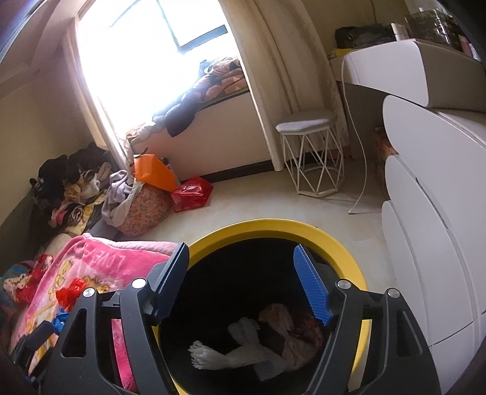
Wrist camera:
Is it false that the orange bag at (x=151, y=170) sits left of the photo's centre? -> no
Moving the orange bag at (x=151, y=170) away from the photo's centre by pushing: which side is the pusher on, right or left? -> right
